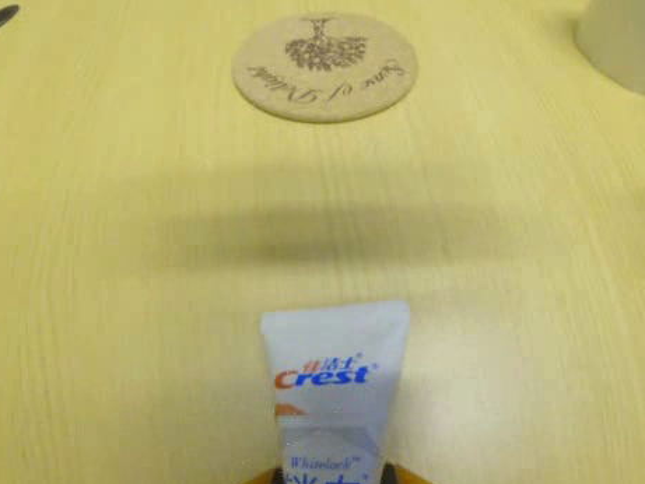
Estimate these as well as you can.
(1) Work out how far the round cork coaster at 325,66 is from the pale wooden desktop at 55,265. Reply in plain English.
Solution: The distance separating the round cork coaster at 325,66 and the pale wooden desktop at 55,265 is roughly 199 mm.
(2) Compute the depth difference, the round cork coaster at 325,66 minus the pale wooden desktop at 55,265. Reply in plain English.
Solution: Along the viewing axis, the round cork coaster at 325,66 lies beyond the pale wooden desktop at 55,265 by 55 mm.
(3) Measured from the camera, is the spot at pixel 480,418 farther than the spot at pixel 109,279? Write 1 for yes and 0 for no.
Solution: 0
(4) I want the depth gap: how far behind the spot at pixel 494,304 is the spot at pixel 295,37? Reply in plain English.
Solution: Along the optical axis, the spot at pixel 295,37 is offset behind the spot at pixel 494,304 by 88 mm.
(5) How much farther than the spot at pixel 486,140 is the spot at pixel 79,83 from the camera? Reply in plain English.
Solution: The spot at pixel 79,83 is more remote from the camera than the spot at pixel 486,140 by 45 mm.
